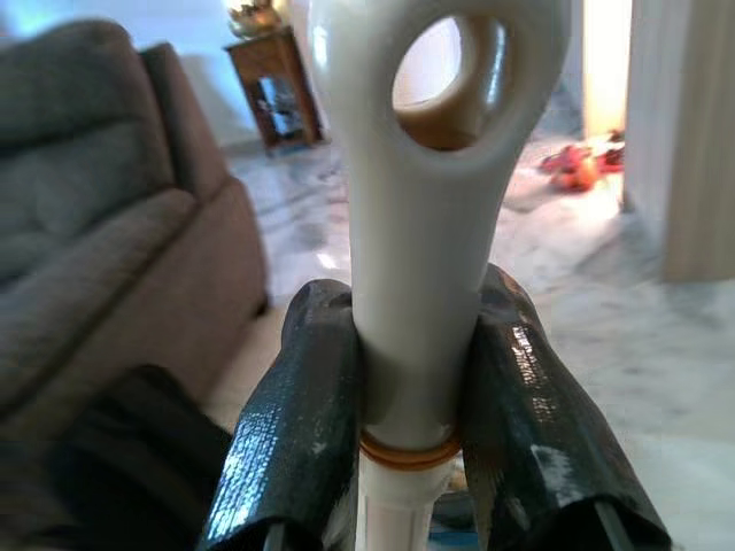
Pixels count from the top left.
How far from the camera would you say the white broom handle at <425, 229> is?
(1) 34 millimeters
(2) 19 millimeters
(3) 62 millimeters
3
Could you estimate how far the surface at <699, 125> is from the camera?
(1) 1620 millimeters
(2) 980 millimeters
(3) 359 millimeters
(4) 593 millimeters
2
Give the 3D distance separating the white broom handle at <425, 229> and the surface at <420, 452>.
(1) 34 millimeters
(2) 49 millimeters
2
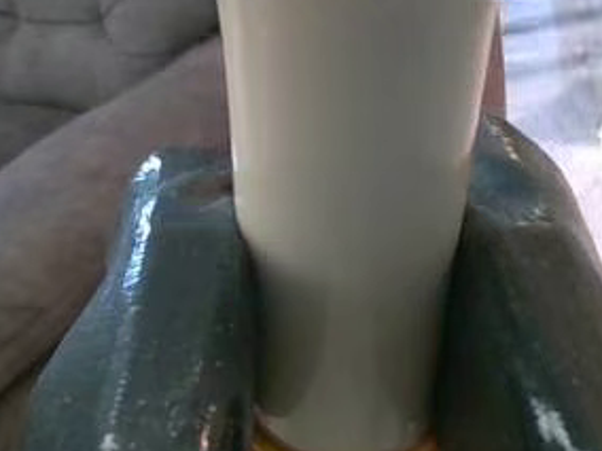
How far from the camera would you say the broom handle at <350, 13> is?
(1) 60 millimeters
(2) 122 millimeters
1
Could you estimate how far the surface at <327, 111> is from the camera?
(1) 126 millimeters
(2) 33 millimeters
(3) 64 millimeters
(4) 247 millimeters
3
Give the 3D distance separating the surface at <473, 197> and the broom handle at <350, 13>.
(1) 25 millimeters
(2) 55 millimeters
1
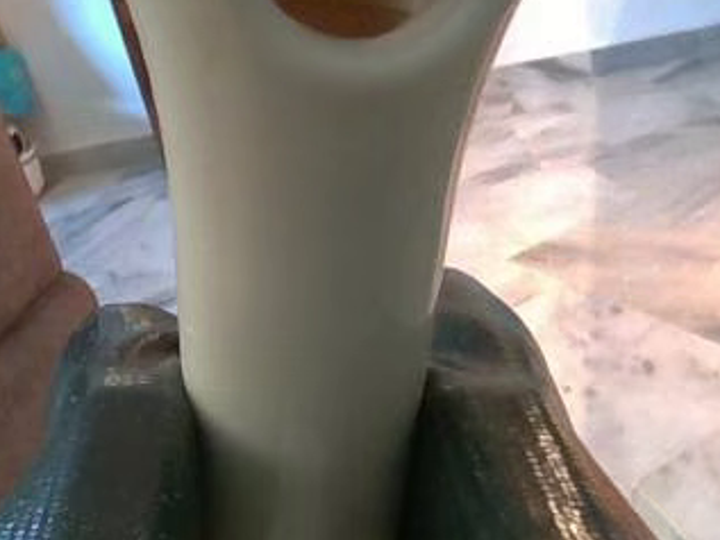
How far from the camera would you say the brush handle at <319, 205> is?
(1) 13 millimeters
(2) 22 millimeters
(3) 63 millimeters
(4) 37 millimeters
3
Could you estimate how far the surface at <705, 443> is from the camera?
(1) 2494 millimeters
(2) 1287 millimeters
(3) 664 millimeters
2
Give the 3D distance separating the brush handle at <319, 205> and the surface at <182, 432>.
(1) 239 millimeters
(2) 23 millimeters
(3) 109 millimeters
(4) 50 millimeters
2
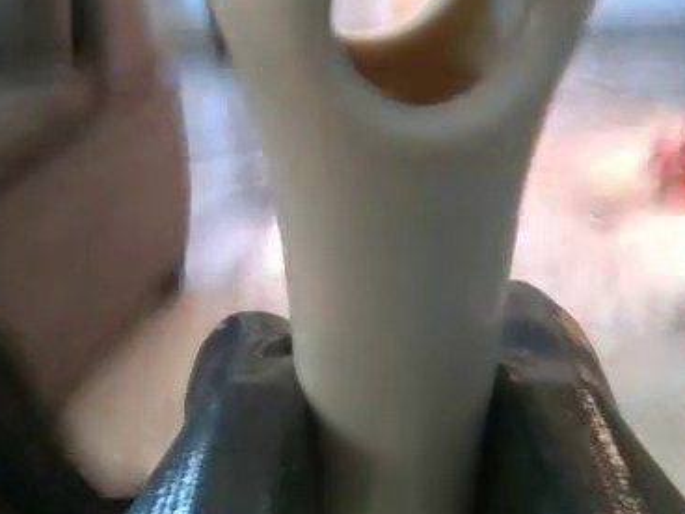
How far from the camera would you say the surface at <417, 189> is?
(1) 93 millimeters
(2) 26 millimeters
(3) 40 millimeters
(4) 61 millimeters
4
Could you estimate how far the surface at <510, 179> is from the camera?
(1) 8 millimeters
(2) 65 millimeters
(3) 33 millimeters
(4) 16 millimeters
2
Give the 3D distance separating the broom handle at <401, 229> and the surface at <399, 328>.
9 millimeters
